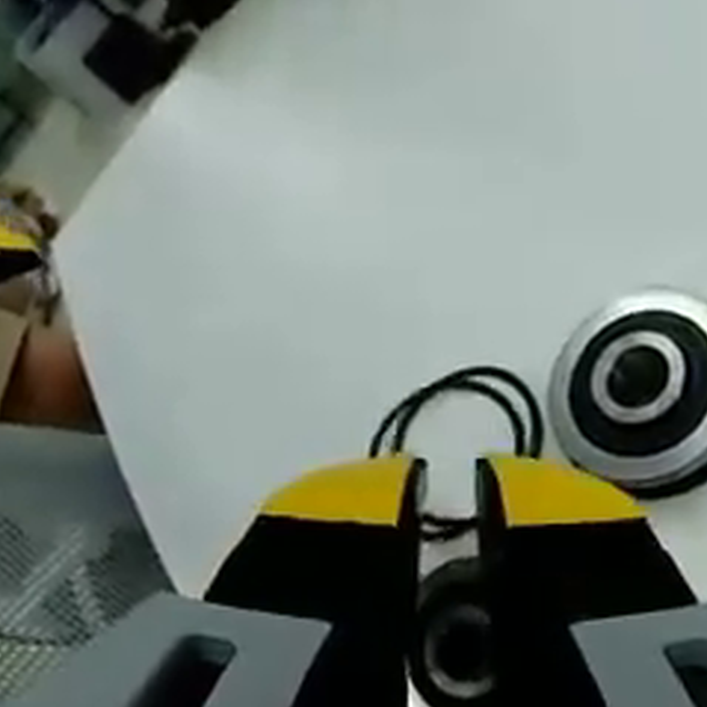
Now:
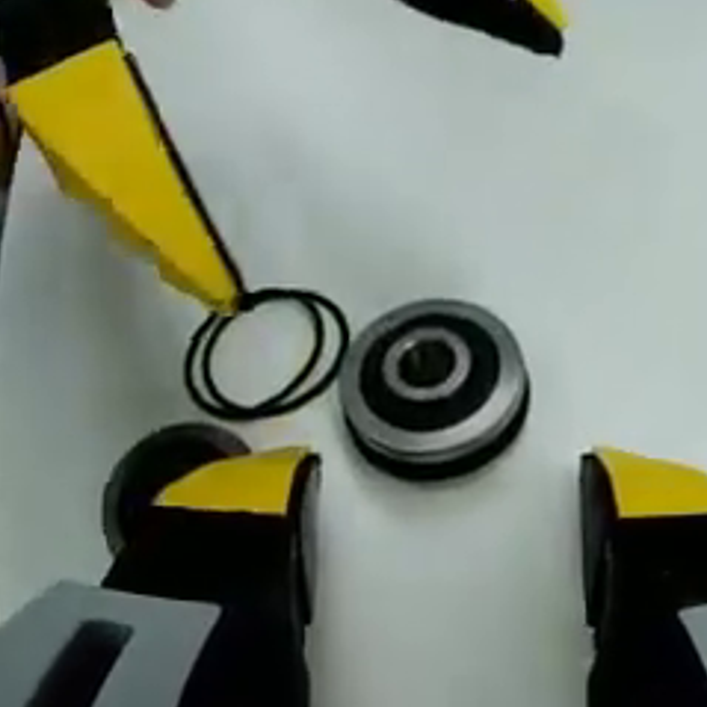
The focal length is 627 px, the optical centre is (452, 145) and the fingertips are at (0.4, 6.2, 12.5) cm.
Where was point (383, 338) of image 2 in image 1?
[577, 370]
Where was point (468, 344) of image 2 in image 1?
[670, 338]
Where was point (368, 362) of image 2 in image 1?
[575, 401]
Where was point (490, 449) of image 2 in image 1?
out of view
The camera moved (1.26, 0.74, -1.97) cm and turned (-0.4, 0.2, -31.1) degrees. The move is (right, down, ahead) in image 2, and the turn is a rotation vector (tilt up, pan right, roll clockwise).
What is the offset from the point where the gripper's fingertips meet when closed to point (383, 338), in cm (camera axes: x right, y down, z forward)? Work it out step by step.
Match in image 1: (577, 370)
Lens distortion: too large to triangulate
Depth by eye ≈ 14.0 cm
Right of the camera ≈ -1.6 cm
Down from the camera ≈ 4.5 cm
Offset = (right, down, depth) - fingertips = (-1.6, 4.5, 14.0) - (0.4, 6.2, 12.5) = (-2.0, -1.7, 1.5) cm
Would the fingertips close on that exact spot? maybe
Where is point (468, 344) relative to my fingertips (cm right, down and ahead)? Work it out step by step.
Match in image 1: (670, 338)
Lens distortion: significant, but it mostly cancels in the depth
With the camera's turn undone = (670, 338) rotated by (0.4, -0.2, 31.1) degrees = (538, 417)
Shift in y = 417 - 344 = 73 px
Pixels from centre = 417 - 145 = 272 px
Depth = (focal length × move down - pixels from centre × move ahead) / shift = (627 × 0.74 - 272 × (-1.97)) / 73 = (463.98 - (-535.84)) / 73 = 999.82 / 73 = 13.7 cm
Right of the camera ≈ 0.4 cm
Down from the camera ≈ 4.5 cm
Offset = (right, down, depth) - fingertips = (0.4, 4.5, 13.7) - (0.4, 6.2, 12.5) = (0.0, -1.7, 1.2) cm
Would the fingertips close on that exact spot? maybe
